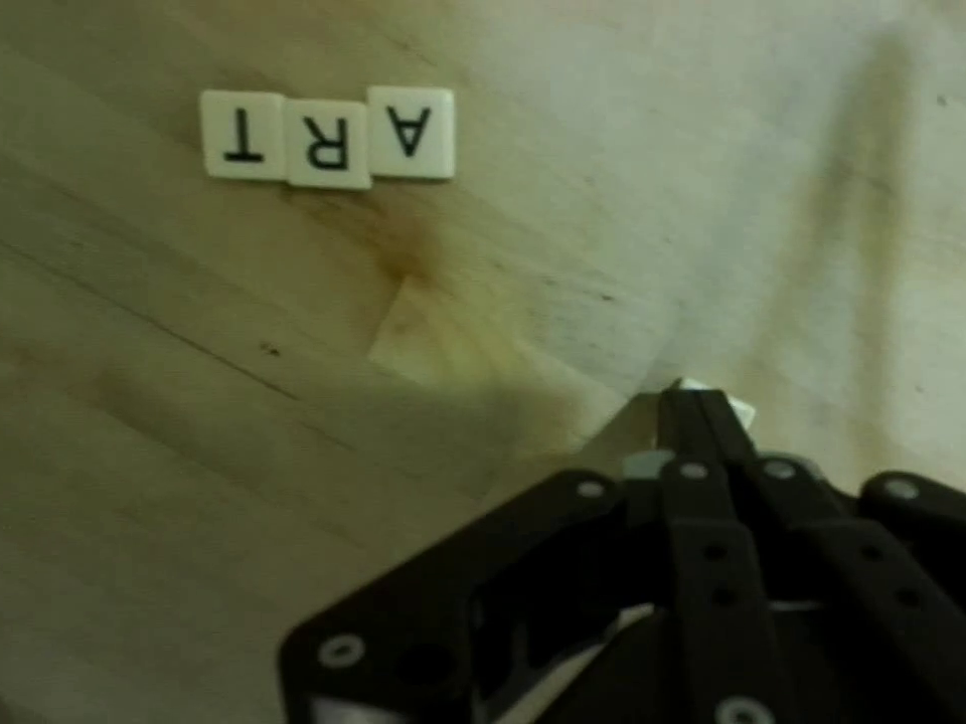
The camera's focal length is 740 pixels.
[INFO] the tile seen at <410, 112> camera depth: 0.161 m
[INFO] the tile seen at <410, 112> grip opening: 0.019 m
